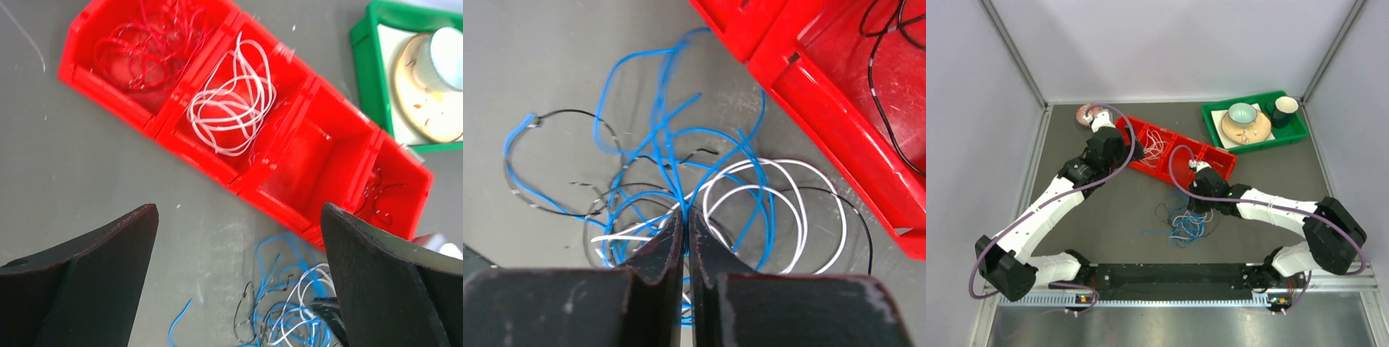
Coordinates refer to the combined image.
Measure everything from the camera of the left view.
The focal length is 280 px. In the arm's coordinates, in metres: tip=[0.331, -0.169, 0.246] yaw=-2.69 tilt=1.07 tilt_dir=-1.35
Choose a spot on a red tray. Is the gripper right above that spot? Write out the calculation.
Red tray: at (217, 170)
Going straight down, the gripper lands at: (171, 215)
Error right in the image ≈ 0.046 m
Error up in the image ≈ 0.053 m
Image right, in the arm's axes = (cos(yaw), sin(yaw)) = (cos(-2.69), sin(-2.69)) = (-0.900, -0.436)
Image up, in the arm's axes = (-sin(yaw), cos(yaw)) = (0.436, -0.900)
Move = error right × image right + error up × image up = 0.046 × (-0.900, -0.436) + 0.053 × (0.436, -0.900) = (-0.018, -0.068) m
New position = tip + move = (0.331, -0.169) + (-0.018, -0.068) = (0.313, -0.237) m
Distance to move = √((-0.018)² + (-0.068)²) = 0.070 m
Lined up (within 0.02 m)? 0.070 ≥ 0.02, so no
